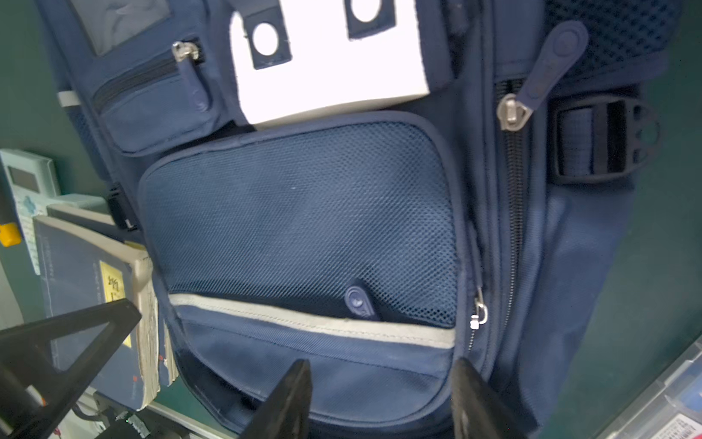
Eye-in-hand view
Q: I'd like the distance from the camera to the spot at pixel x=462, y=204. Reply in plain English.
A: Seen from the camera, the spot at pixel x=462, y=204 lies at a depth of 4.8 in.
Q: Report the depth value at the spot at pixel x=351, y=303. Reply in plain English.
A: The z-distance from the camera to the spot at pixel x=351, y=303 is 6.0 in.
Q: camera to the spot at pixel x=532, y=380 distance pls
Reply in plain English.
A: The depth at the spot at pixel x=532, y=380 is 5.5 in.
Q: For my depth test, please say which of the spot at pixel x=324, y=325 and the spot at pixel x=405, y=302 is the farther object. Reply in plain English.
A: Checking the spot at pixel x=324, y=325 against the spot at pixel x=405, y=302, the farther from the camera turns out to be the spot at pixel x=324, y=325.
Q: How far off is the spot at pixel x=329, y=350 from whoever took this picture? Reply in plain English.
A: The photo places the spot at pixel x=329, y=350 at a depth of 6.7 in.
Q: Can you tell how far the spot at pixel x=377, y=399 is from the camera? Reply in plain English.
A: Measured from the camera, the spot at pixel x=377, y=399 is 6.6 in away.
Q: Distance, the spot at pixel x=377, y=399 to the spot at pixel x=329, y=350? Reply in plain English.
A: The real-world distance between the spot at pixel x=377, y=399 and the spot at pixel x=329, y=350 is approximately 1.5 in.
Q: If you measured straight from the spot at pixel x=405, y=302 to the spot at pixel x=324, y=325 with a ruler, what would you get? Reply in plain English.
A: The distance from the spot at pixel x=405, y=302 to the spot at pixel x=324, y=325 is 2.0 in.
